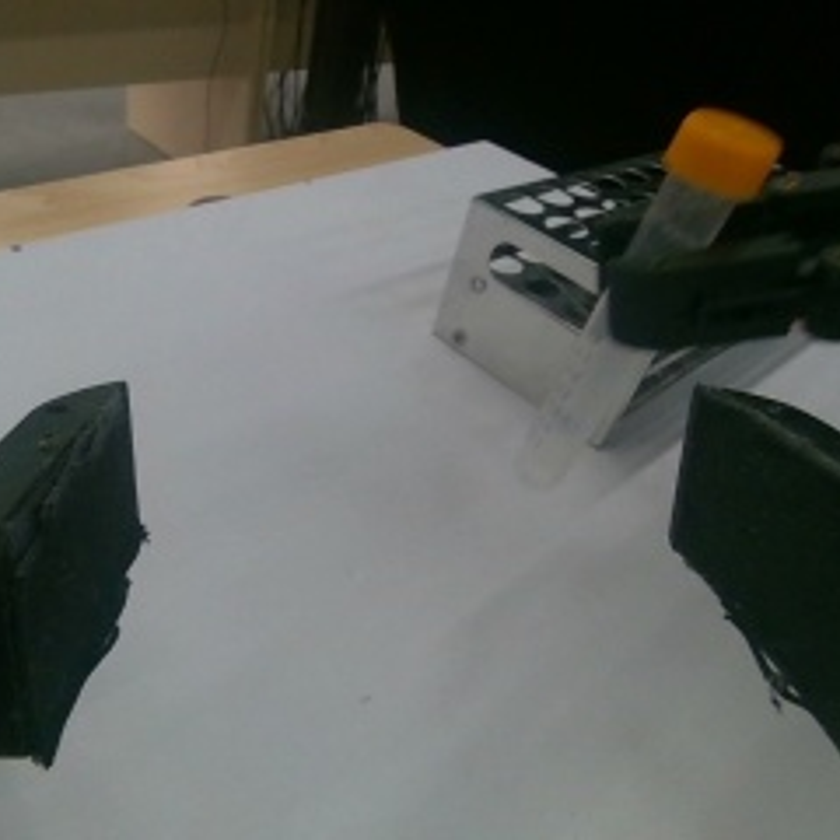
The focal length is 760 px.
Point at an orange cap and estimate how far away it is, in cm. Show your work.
Location: (722, 152)
Opposite edges: (677, 130), (765, 174)
Size in pixels = √((765 - 677)² + (174 - 130)²) = 98 px
True size ≈ 2.0 cm
Distance = focal length · true size / size in pixels = 760 · 2.0 / 98 = 15.5 cm
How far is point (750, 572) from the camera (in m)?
0.085
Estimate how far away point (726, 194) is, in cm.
16.1
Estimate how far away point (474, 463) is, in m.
0.312
